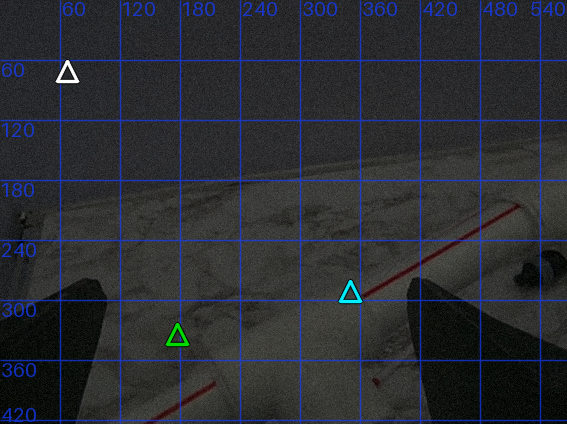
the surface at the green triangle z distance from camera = 0.63 m.
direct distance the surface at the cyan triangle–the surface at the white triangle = 0.56 m.
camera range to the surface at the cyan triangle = 0.20 m.
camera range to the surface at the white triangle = 0.64 m.
